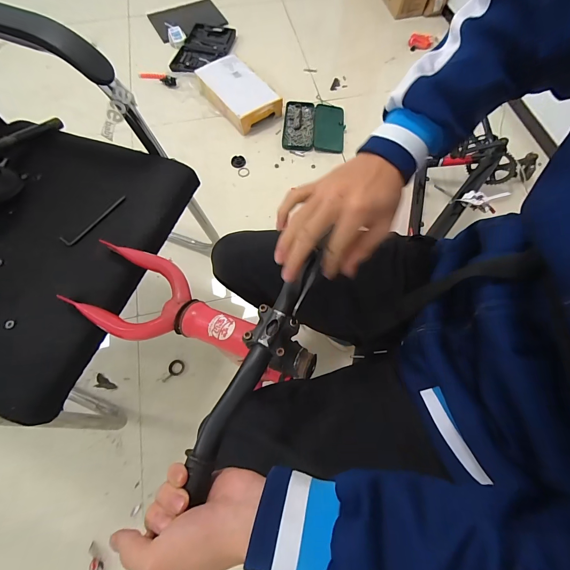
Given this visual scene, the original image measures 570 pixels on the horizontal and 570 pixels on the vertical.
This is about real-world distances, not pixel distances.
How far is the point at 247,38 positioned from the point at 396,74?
733mm

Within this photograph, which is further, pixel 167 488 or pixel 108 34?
pixel 108 34

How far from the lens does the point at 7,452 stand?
0.80 metres

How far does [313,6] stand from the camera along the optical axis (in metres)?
1.56

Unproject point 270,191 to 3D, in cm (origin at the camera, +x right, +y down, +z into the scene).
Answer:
(-5.4, -35.4, 113.6)

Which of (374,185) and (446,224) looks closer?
(374,185)

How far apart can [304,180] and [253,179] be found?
193 millimetres

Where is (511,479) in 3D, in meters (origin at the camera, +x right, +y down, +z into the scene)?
(0.225, 0.192, 0.314)

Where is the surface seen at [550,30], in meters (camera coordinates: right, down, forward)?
(0.220, -0.211, 0.243)

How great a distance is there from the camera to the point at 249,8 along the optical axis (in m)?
1.54

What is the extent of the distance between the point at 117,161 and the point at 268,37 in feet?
4.40

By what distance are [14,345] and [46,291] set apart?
0.09 m

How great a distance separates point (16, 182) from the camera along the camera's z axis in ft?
1.81

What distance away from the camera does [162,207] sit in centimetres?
54.6

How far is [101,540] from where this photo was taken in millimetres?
755

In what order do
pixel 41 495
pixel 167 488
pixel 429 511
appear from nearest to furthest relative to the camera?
pixel 429 511
pixel 167 488
pixel 41 495

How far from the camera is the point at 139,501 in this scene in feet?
2.60

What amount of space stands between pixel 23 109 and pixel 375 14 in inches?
72.87

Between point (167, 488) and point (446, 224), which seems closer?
point (167, 488)

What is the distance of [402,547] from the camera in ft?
0.71

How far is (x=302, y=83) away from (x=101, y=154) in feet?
3.51

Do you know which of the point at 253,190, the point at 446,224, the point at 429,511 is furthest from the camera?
the point at 253,190

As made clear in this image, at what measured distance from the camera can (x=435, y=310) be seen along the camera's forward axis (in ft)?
1.15
